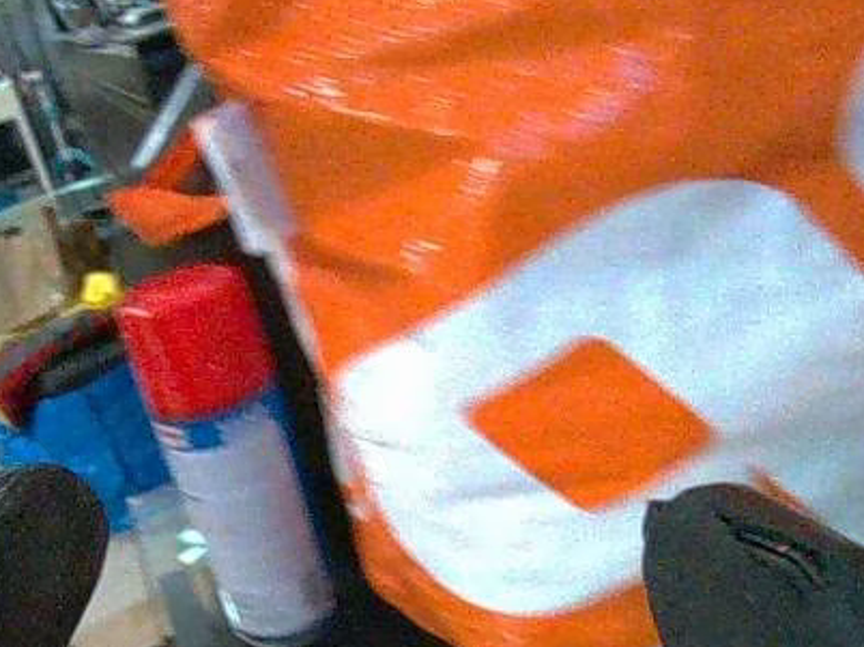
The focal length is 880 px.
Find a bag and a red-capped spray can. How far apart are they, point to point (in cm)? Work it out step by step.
Bag: pixel (622, 327), depth ≈ 25.2 cm
Red-capped spray can: pixel (235, 469), depth ≈ 39.0 cm
Difference across the image ≈ 13.0 cm
Depth difference = 39.0 - 25.2 = 13.8 cm
Total distance = √(difference across the image² + depth difference²) = √(13.0² + 13.8²) = 19.0 cm
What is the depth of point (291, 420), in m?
0.405
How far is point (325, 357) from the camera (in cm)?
31.6
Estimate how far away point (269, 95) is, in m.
0.258
